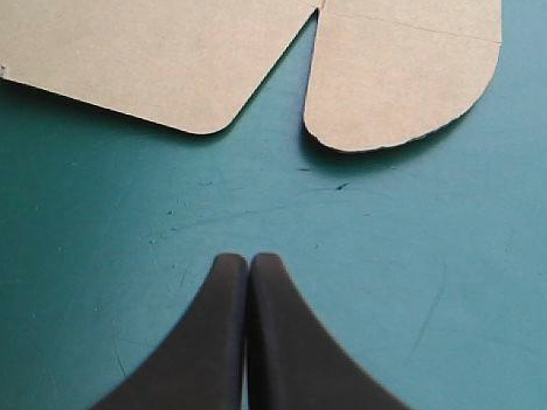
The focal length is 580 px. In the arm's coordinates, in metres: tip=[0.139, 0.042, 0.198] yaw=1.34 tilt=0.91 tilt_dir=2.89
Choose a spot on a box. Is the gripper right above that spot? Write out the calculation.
Box: pixel (220, 7)
Where the gripper would land: (233, 388)
Offset right in the picture ≈ -0.012 m
Offset up in the picture ≈ 0.193 m
Picture right, in the arm's axes = (cos(yaw), sin(yaw)) = (cos(1.34), sin(1.34)) = (0.229, 0.973)
Picture up, in the arm's axes = (-sin(yaw), cos(yaw)) = (-0.973, 0.229)
Move = offset right * picture right + offset up * picture up = -0.012 * (0.229, 0.973) + 0.193 * (-0.973, 0.229) = (-0.191, 0.033) m
New position = tip + move = (0.139, 0.042) + (-0.191, 0.033) = (-0.052, 0.075) m
Length of the move = sqrt((-0.191)^2 + 0.033^2) = 0.194 m
Lined up (within 0.02 m)? 0.194 >= 0.02, so no
